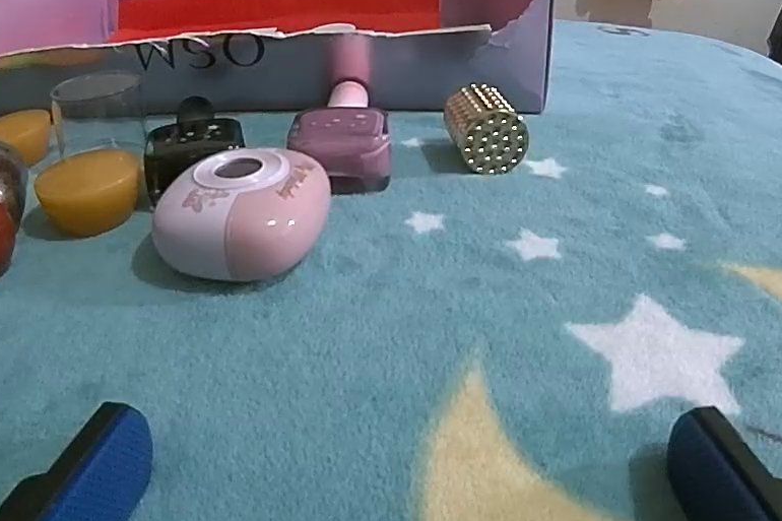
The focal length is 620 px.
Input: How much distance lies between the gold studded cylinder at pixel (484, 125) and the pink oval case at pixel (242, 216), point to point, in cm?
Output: 9.9 cm
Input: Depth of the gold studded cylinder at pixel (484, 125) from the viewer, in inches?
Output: 8.4 in
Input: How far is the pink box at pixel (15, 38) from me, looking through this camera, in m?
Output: 0.321 m
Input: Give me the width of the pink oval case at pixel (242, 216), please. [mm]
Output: 46 mm
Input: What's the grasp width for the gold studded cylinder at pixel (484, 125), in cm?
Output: 2.4 cm
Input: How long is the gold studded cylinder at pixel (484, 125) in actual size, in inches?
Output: 1.4 in
